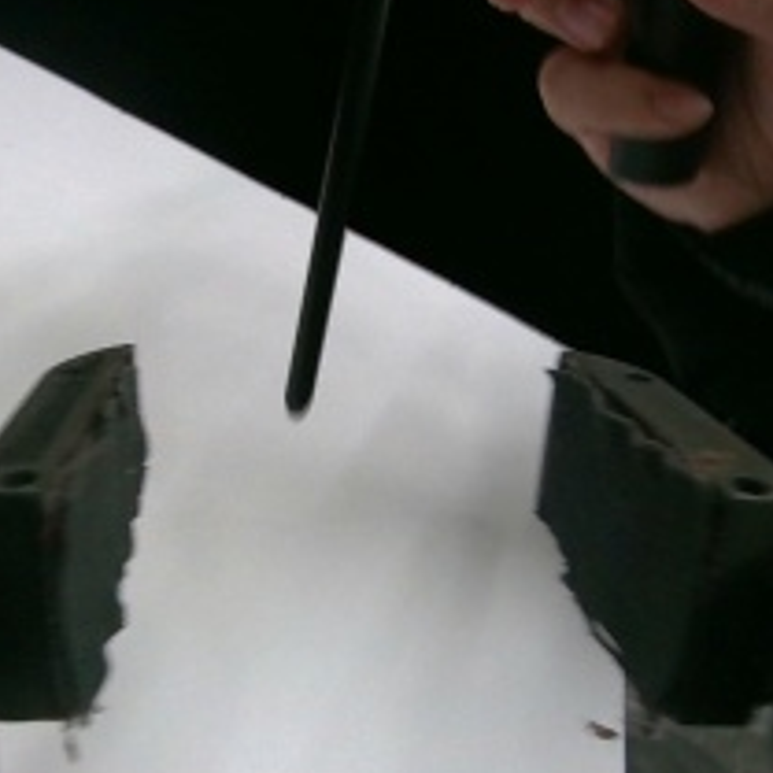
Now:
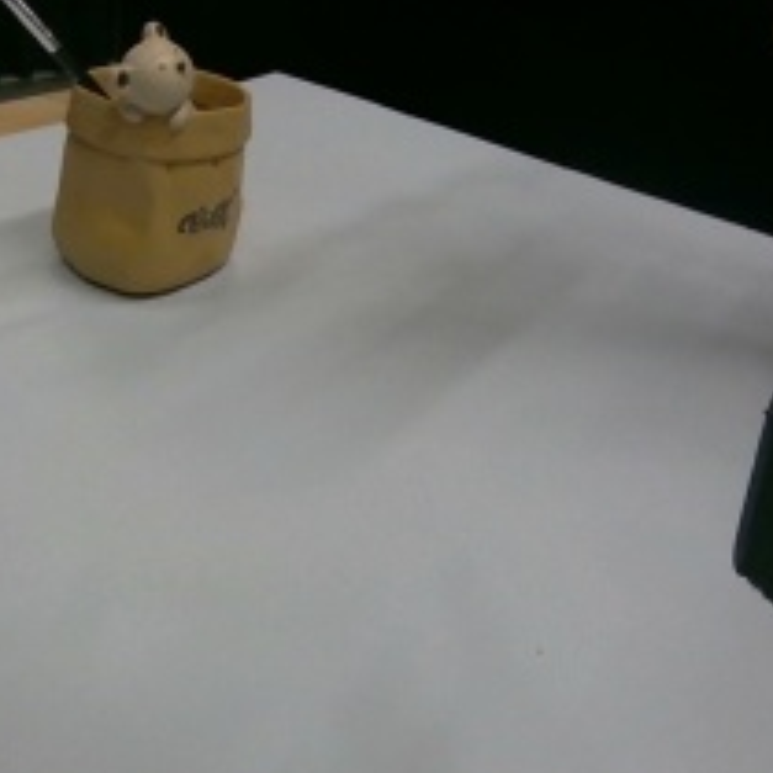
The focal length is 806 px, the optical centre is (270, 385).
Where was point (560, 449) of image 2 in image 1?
[234, 602]
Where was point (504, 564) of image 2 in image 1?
out of view
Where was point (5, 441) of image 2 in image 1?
out of view
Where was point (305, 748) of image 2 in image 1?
out of view
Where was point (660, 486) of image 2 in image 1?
[336, 642]
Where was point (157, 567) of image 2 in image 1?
out of view
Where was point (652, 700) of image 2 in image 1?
out of view
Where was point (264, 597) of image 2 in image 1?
out of view
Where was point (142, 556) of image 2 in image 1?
out of view
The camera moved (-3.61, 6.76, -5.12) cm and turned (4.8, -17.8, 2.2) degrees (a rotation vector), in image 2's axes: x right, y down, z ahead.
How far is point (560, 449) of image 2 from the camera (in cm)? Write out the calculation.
In image 1: (234, 602)
Lens distortion: small
Corrected for the turn = (234, 602) rotated by (-4.8, 17.8, -2.2) degrees = (503, 683)
Disparity in y = 683 - 449 = 234 px
Pixels from centre = 683 - 385 = 298 px
Depth = (focal length · move down - pixels from centre · move ahead) / disparity = (806 · 6.76 - 298 · (-5.12)) / 234 = (5448.56 - (-1525.76)) / 234 = 6974.32 / 234 = 29.8 cm
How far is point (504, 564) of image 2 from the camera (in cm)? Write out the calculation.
In image 1: out of view, so can't triangulate
Depth ≈ 24.6 cm
